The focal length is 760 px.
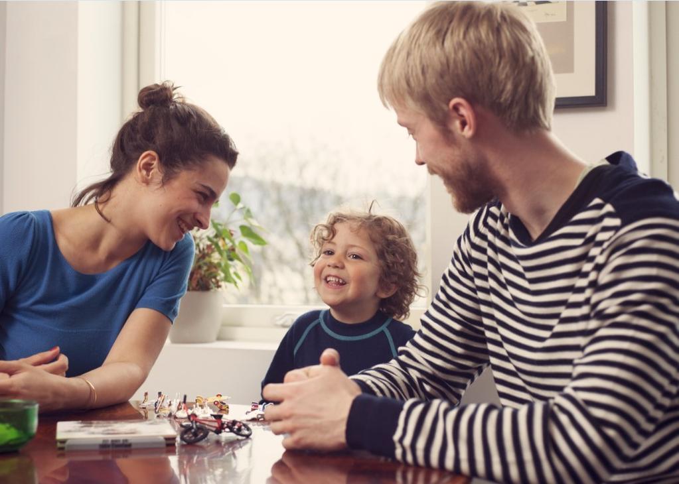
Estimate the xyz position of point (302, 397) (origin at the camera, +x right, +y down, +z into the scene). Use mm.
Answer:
(-51, 219, 1071)

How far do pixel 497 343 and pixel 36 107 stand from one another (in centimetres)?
204

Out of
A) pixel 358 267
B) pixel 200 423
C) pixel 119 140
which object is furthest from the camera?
pixel 358 267

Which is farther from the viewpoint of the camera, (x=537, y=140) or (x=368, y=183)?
(x=368, y=183)

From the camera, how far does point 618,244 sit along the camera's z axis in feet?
3.30

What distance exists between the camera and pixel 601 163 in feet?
3.82

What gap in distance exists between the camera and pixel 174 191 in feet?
5.67

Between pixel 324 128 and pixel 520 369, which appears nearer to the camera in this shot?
pixel 520 369

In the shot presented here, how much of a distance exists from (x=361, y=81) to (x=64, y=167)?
3.54ft

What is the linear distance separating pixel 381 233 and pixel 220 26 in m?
1.15

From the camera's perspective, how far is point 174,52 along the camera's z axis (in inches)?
115

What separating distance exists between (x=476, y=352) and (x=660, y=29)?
4.68 feet

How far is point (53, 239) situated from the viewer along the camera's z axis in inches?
67.4

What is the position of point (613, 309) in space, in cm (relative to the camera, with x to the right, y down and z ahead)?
(34, 8, 96)

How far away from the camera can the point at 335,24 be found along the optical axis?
2725 millimetres

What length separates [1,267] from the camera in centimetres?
163

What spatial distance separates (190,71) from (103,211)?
1.27m

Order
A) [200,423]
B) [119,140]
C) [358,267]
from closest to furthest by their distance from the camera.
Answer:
[200,423] < [119,140] < [358,267]

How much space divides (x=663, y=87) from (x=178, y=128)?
4.74 ft

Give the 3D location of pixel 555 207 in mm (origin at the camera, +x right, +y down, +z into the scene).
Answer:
(338, -53, 1189)

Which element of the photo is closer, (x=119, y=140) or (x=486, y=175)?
(x=486, y=175)

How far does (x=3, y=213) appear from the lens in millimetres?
2732

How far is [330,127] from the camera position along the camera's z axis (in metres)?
2.72
